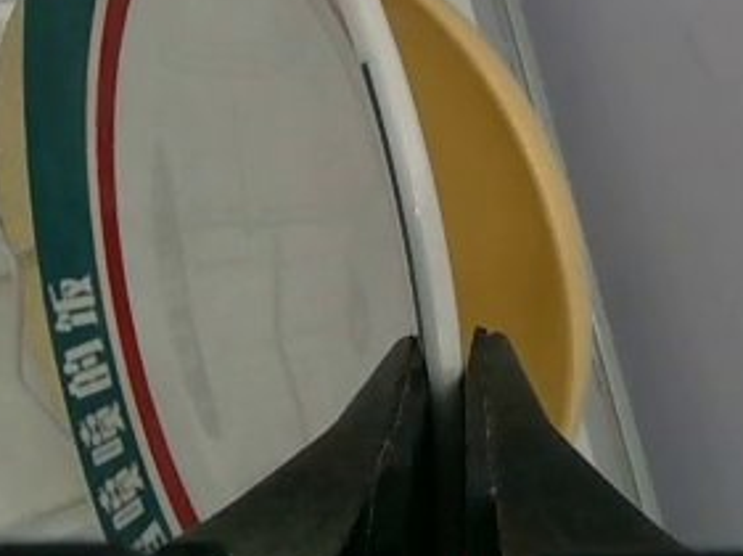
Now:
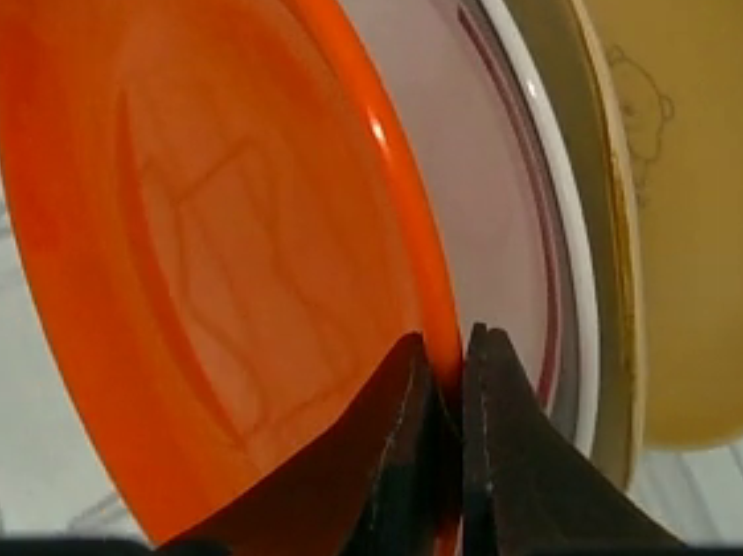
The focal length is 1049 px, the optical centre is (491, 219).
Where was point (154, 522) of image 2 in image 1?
out of view
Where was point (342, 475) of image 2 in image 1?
on the gripper
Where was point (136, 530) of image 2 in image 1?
out of view
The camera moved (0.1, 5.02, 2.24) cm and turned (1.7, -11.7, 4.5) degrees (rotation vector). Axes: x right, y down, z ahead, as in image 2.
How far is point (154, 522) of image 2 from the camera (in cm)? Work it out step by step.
Same point in image 1: out of view, so can't triangulate
Estimated depth ≈ 21.9 cm
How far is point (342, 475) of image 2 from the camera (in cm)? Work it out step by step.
Same point in image 1: it moves with the camera, so can't triangulate
Estimated depth ≈ 9.2 cm
